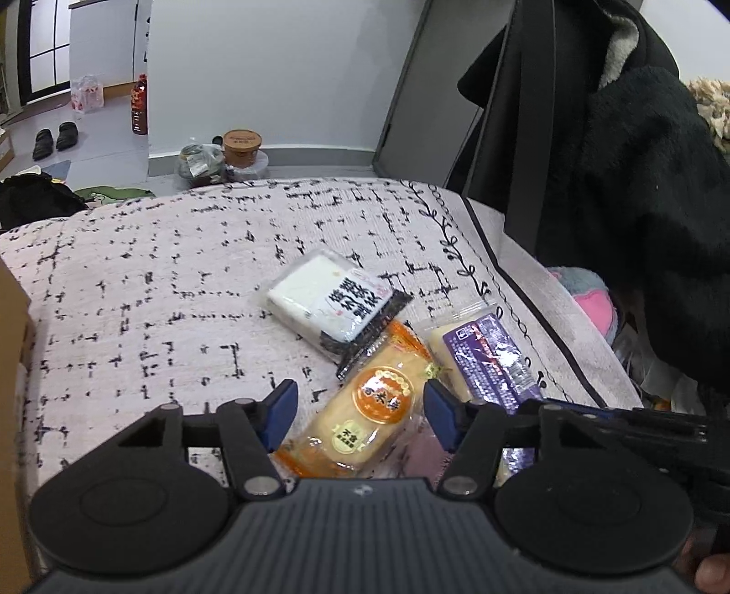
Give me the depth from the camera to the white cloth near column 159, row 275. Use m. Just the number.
0.211
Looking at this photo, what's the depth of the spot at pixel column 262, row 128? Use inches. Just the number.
42.7
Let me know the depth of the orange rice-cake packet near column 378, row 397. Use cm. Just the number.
16.8
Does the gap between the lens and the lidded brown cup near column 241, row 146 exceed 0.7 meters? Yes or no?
yes
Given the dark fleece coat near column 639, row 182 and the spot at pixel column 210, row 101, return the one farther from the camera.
spot at pixel column 210, row 101
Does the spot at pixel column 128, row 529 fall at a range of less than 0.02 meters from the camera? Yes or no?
no
